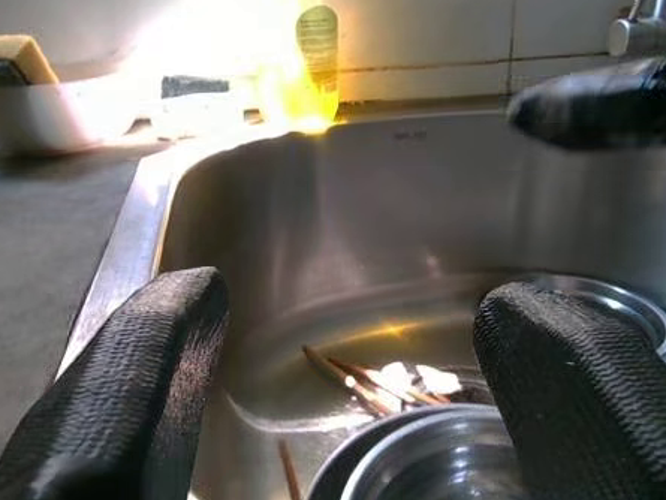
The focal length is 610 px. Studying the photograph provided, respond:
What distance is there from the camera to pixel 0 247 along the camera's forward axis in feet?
1.004

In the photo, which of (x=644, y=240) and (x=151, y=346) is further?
(x=644, y=240)

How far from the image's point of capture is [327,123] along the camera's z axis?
0.542 meters

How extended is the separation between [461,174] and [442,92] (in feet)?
0.312

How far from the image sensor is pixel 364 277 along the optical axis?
1.920 ft

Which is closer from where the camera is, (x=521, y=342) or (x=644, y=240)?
(x=521, y=342)

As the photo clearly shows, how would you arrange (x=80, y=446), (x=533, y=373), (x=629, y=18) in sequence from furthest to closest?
(x=629, y=18)
(x=533, y=373)
(x=80, y=446)

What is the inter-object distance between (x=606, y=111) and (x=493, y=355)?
17.1cm

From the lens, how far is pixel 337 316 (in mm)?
570

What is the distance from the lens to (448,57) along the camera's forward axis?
1.976 ft

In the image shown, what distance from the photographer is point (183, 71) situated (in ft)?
1.844

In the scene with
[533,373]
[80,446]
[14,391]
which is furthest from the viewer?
[14,391]

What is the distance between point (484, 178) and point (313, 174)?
0.167 m

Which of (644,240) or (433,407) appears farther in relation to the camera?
(644,240)

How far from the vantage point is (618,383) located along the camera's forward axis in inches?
2.72

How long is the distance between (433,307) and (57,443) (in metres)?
0.555

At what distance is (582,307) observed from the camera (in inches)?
3.51

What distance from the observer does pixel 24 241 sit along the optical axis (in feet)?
1.020

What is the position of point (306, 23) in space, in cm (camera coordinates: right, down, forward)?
(-2.2, -18.6, 49.3)

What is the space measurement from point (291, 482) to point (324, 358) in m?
0.134

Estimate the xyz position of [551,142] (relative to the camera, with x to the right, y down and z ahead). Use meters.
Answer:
(0.092, -0.046, 0.259)

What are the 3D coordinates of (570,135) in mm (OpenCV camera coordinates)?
(97, -47, 250)

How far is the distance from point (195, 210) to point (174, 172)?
30mm
